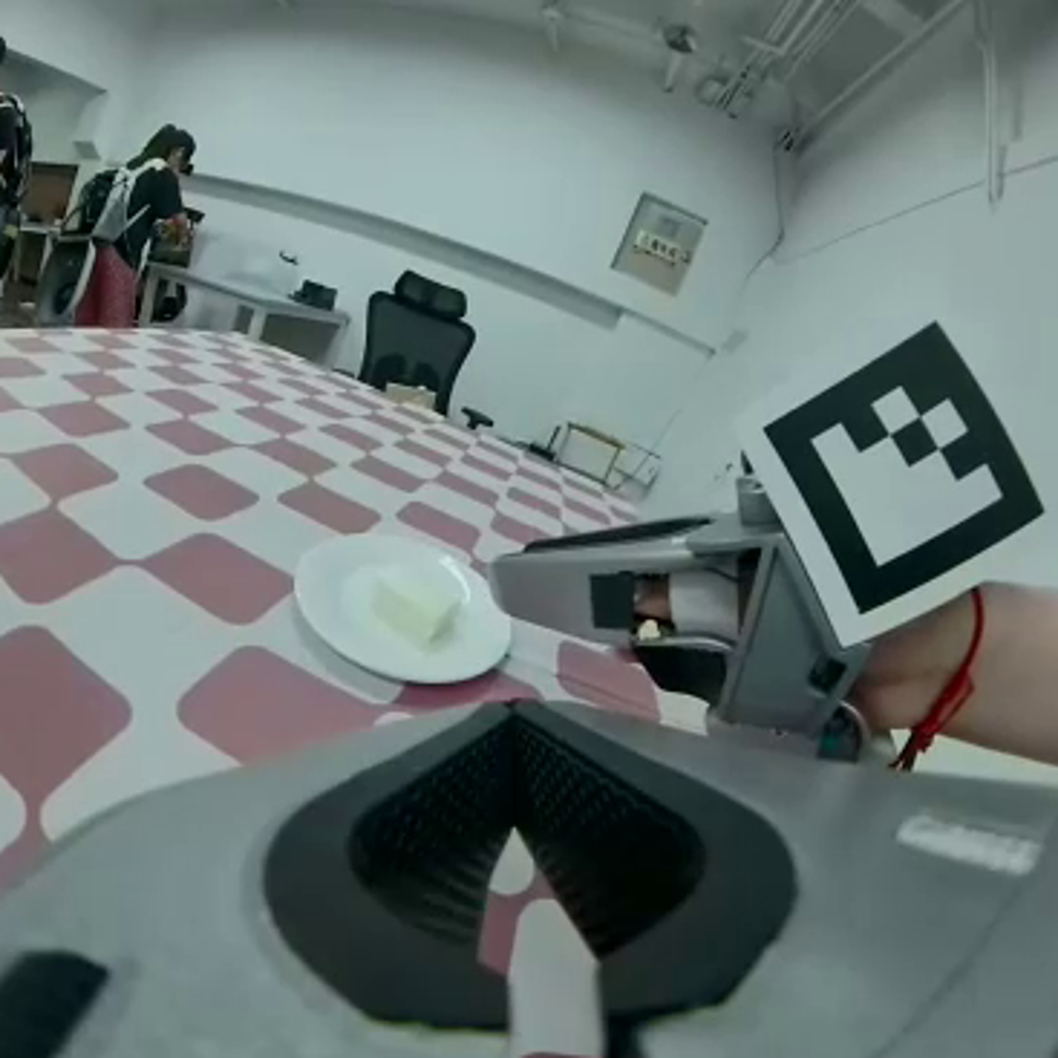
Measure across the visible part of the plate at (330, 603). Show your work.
True size ~ 15.4 cm
Edges: (303, 559), (504, 659)
Size in pixels = sqrt((504 - 303)**2 + (659 - 559)**2) = 225 px
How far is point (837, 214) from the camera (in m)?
1.652
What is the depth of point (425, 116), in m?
2.362
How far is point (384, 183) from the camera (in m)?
2.536
